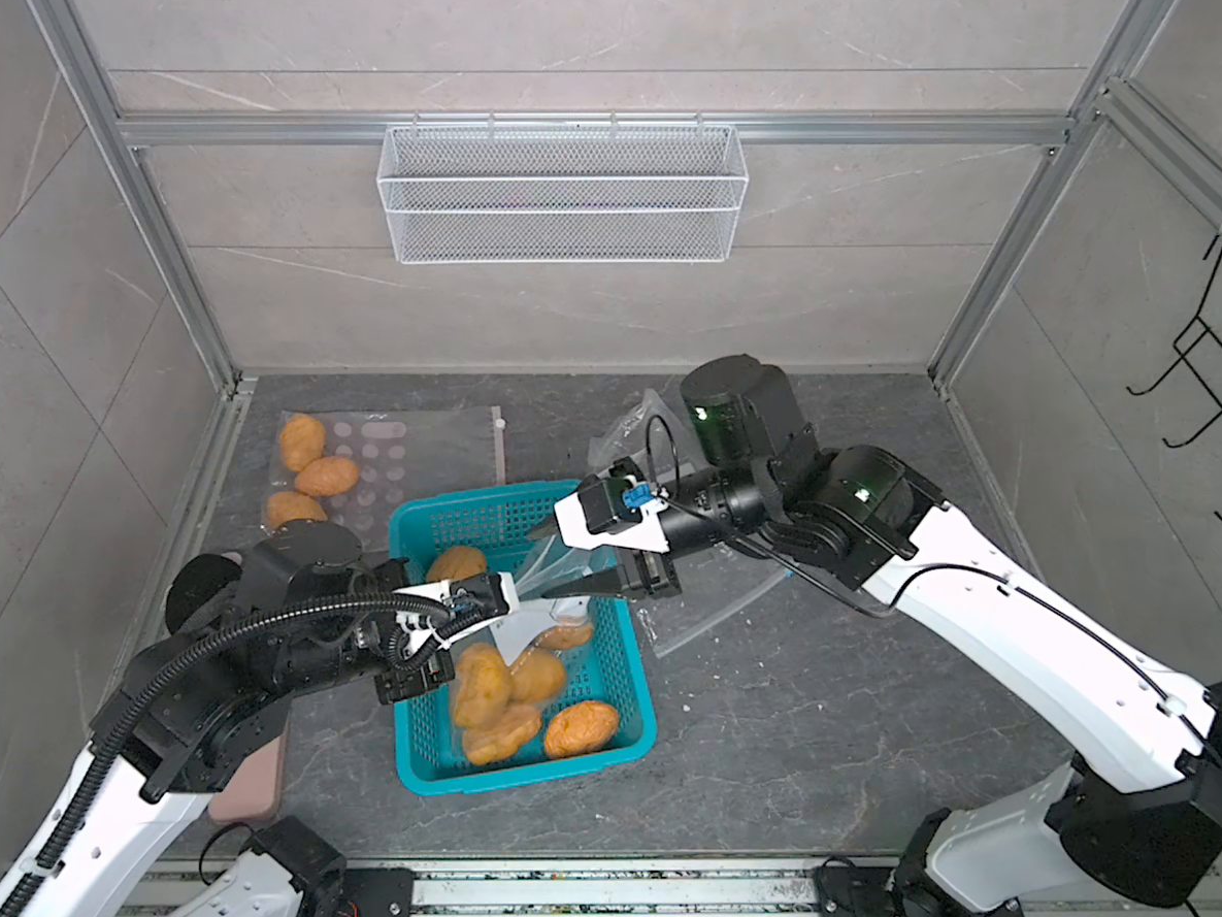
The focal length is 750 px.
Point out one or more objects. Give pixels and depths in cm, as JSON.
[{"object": "wrinkled brown potato", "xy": [303, 435], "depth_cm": 108.5}, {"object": "wrinkled orange potato bottom", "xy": [583, 728], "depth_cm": 80.9}]
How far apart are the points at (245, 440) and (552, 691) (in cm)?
62.6
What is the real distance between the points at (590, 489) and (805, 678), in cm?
51.9
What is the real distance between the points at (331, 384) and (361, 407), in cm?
7.8
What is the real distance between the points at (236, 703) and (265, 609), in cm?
5.6
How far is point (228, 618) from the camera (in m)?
0.472
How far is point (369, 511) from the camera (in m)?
1.058
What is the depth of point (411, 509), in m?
0.938
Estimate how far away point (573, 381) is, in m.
1.232
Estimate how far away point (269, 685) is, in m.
0.462
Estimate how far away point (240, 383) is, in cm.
125.6
